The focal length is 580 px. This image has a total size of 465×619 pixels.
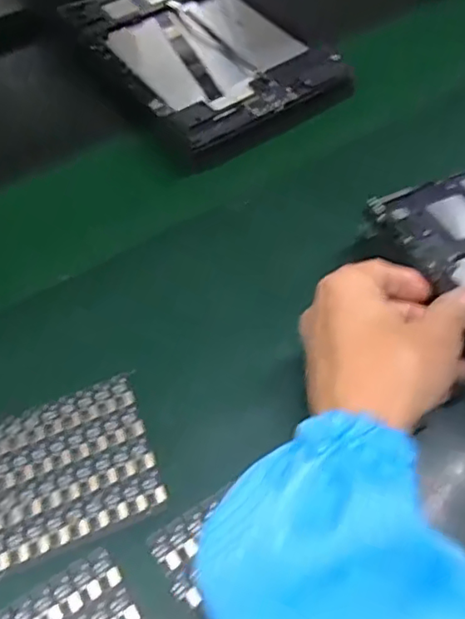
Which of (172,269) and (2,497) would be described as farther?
(172,269)

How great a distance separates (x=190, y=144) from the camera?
43.6 cm

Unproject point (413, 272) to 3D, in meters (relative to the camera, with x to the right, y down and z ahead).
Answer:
(0.100, -0.020, 0.317)

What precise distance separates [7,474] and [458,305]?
0.253 m

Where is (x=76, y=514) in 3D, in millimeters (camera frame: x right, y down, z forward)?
(-80, 106, 300)

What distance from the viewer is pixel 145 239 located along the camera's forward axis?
40.3 centimetres

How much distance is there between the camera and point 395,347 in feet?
0.805

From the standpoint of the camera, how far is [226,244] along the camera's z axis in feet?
1.293

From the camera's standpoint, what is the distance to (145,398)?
1.099ft

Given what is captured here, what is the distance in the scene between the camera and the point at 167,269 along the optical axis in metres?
0.385

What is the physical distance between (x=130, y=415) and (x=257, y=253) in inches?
5.39

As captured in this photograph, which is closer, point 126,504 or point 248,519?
point 248,519

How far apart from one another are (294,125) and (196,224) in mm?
121

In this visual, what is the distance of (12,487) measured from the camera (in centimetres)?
31.1

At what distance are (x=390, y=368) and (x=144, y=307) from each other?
17.7cm

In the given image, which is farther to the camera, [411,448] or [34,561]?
[34,561]

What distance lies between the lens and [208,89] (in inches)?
18.10

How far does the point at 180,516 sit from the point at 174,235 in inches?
7.45

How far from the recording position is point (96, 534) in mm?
293

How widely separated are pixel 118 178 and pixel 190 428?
20.6cm

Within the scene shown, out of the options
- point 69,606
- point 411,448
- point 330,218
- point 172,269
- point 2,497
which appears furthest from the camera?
point 330,218

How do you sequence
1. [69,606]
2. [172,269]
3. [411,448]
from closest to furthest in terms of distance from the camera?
[411,448] → [69,606] → [172,269]

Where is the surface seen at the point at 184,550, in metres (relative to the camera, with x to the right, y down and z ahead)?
(-0.024, 0.120, 0.287)
